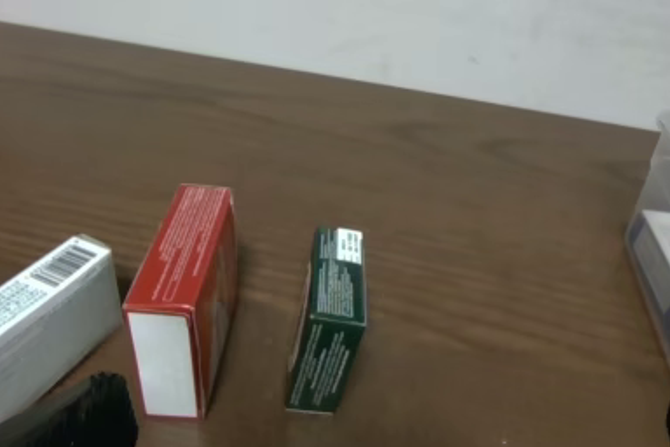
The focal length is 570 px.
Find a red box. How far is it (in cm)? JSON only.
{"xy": [180, 304], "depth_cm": 22.2}
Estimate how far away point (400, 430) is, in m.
0.270
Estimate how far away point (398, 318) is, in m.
0.331
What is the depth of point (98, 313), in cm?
27.8
